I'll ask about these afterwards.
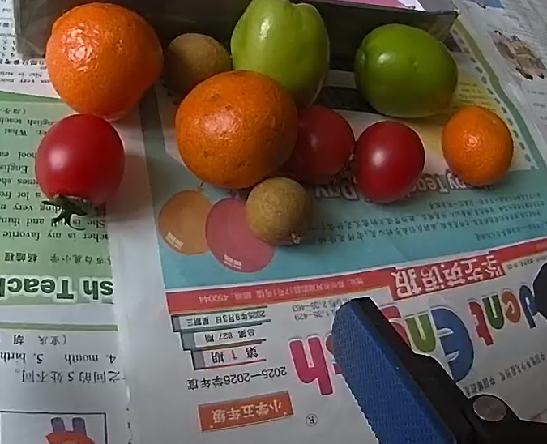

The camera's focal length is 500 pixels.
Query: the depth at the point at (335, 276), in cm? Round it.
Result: From where the picture was taken, the point at (335, 276) is about 18 centimetres away.
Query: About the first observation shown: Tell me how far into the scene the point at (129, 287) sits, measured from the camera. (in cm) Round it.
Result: In camera coordinates, the point at (129, 287) has a depth of 15 centimetres.
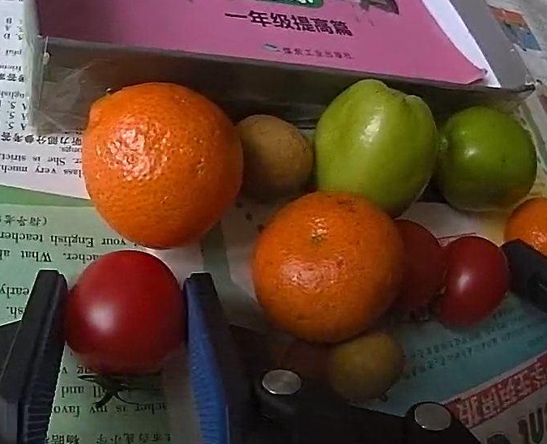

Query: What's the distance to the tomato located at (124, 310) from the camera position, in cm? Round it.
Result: The camera is separated from the tomato located at (124, 310) by 10 centimetres.
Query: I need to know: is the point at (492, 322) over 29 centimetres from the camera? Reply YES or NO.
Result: NO
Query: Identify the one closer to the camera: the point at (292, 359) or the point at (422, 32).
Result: Comparing the point at (292, 359) with the point at (422, 32), the nearer to the camera is the point at (292, 359).
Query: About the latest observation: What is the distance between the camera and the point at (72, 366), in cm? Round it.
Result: Relative to the camera, the point at (72, 366) sits at a depth of 12 centimetres.
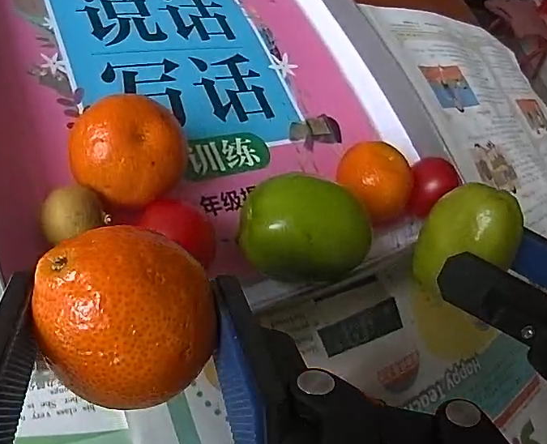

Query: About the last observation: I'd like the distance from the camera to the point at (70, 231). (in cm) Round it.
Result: The depth of the point at (70, 231) is 15 centimetres.
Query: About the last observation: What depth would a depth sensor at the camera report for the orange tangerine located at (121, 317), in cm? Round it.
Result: The depth of the orange tangerine located at (121, 317) is 9 centimetres.
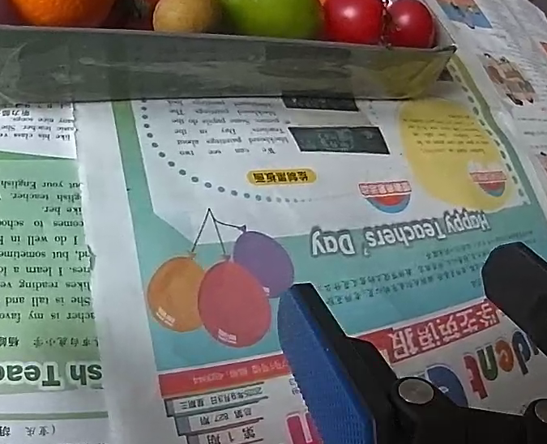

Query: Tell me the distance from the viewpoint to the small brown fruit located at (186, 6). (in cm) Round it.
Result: The small brown fruit located at (186, 6) lies at roughly 16 centimetres from the camera.
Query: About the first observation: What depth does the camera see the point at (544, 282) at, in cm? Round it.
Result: The z-distance from the camera to the point at (544, 282) is 14 centimetres.
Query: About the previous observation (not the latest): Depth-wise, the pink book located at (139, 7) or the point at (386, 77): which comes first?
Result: Between the pink book located at (139, 7) and the point at (386, 77), the one that comes first in depth is the pink book located at (139, 7).
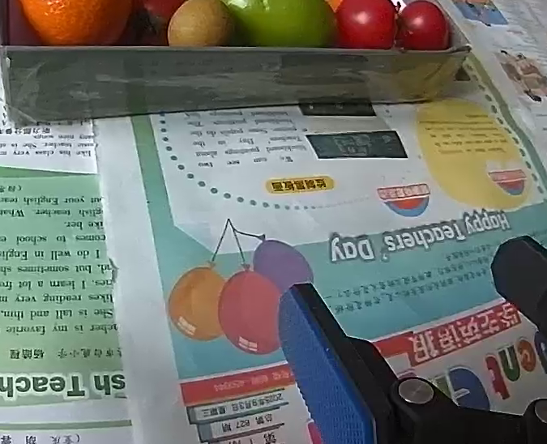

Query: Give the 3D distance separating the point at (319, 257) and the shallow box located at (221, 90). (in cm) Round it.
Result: The real-world distance between the point at (319, 257) and the shallow box located at (221, 90) is approximately 8 centimetres.
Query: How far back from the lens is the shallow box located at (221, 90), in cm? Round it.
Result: Along the camera's viewing axis, the shallow box located at (221, 90) is 20 centimetres out.
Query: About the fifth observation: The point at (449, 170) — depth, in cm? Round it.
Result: From the lens, the point at (449, 170) is about 24 centimetres away.
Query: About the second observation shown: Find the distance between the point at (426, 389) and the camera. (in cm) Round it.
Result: The point at (426, 389) appears at a camera distance of 17 centimetres.
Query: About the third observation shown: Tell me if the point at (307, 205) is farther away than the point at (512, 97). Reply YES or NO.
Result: NO
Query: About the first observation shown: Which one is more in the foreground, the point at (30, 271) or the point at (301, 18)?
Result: Of the point at (301, 18) and the point at (30, 271), the one nearer the lens is the point at (30, 271).
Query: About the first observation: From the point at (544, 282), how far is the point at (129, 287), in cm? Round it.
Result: A string stretched from the point at (544, 282) to the point at (129, 287) would measure 13 centimetres.
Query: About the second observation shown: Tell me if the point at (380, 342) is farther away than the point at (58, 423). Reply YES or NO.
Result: YES
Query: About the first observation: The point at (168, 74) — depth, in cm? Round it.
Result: From the lens, the point at (168, 74) is about 19 centimetres away.
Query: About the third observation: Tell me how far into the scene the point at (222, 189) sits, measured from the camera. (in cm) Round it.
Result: In camera coordinates, the point at (222, 189) has a depth of 21 centimetres.
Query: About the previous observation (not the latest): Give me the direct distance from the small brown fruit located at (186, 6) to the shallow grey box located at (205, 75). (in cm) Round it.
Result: In the real scene, the small brown fruit located at (186, 6) and the shallow grey box located at (205, 75) are separated by 3 centimetres, point to point.
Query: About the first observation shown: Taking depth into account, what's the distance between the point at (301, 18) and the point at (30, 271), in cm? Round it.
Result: The straight-line distance between the point at (301, 18) and the point at (30, 271) is 13 centimetres.
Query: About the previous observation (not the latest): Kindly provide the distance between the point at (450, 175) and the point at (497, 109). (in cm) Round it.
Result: Taking depth into account, the point at (450, 175) and the point at (497, 109) are 10 centimetres apart.
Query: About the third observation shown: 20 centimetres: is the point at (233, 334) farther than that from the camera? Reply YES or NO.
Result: NO
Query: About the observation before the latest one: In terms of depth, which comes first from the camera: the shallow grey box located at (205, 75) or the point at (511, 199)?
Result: Depth-wise, of the shallow grey box located at (205, 75) and the point at (511, 199), the nearer is the shallow grey box located at (205, 75).
